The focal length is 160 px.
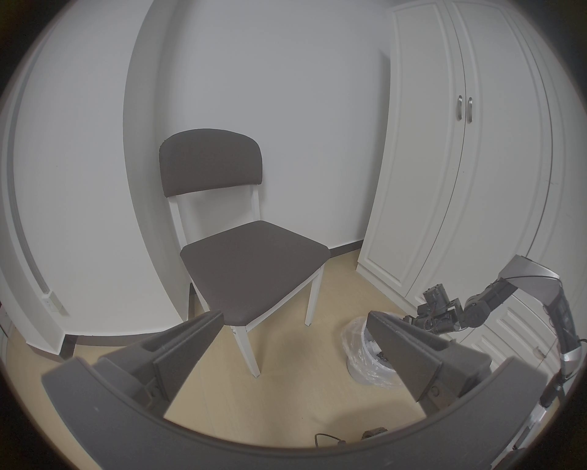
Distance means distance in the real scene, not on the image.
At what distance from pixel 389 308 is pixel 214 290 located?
928 millimetres

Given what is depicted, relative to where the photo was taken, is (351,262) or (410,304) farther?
(351,262)

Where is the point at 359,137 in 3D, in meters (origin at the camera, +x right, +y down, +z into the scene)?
(0.414, -0.621, 0.859)

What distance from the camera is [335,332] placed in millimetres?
674

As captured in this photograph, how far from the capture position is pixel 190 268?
15.45 inches

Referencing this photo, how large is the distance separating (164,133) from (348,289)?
1227 millimetres

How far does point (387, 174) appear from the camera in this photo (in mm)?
749

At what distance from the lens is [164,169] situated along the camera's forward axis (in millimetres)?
361

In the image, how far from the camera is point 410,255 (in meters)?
0.705

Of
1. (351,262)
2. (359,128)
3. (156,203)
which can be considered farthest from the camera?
(351,262)

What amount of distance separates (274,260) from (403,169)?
758 mm

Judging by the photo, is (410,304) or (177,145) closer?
(177,145)

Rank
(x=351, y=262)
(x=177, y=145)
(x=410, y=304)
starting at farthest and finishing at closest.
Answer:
(x=351, y=262)
(x=410, y=304)
(x=177, y=145)

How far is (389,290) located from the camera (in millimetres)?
854

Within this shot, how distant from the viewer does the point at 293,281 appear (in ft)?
1.242

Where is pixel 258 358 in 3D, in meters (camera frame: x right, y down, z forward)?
(-0.143, 0.504, 0.548)

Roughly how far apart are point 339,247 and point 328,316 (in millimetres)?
616

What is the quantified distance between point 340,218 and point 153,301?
1135mm

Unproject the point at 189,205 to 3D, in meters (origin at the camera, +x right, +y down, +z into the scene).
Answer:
(-0.457, -0.137, 0.613)

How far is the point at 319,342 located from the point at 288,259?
1.525 ft

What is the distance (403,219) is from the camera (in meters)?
0.716

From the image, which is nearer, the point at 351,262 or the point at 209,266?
the point at 209,266

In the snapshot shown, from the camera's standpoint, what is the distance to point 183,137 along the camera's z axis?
373 millimetres
